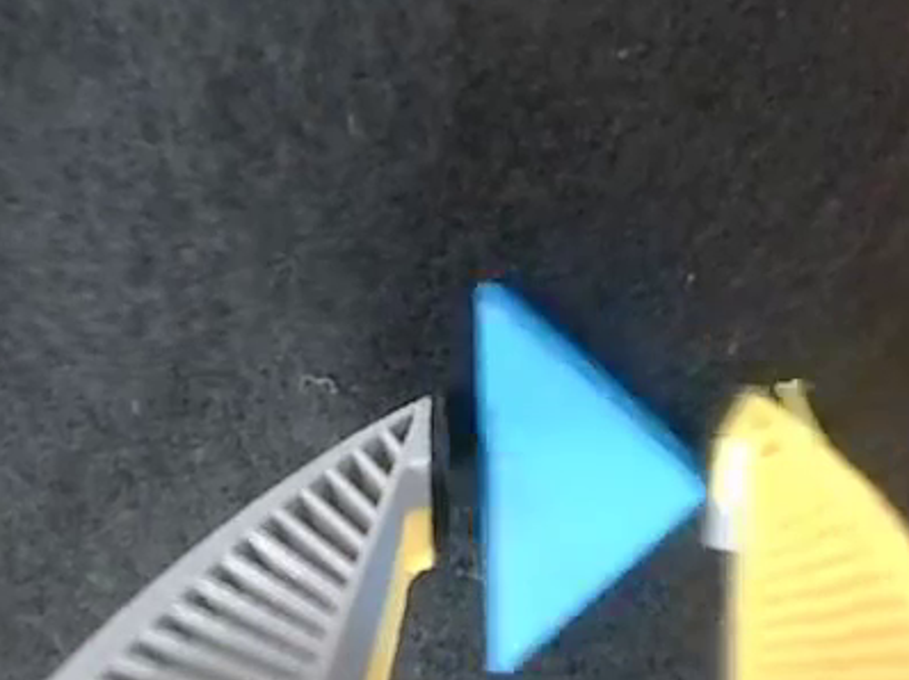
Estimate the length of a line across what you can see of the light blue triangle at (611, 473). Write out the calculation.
Physical size ≈ 2.5 cm
Opposite edges: (475, 477), (699, 472)
Size in the image = √((699 − 475)² + (477 − 472)²) = 224 px
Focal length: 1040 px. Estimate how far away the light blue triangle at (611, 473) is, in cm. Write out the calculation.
Depth = focal length × physical size / size in the image = 1040 × 2.5 / 224 = 11.6 cm
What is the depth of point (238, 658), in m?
0.086
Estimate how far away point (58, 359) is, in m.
0.120
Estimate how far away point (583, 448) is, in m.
0.112
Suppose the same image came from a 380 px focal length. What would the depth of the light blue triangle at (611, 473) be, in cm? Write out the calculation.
Depth = focal length × physical size / size in the image = 380 × 2.5 / 224 = 4.2 cm
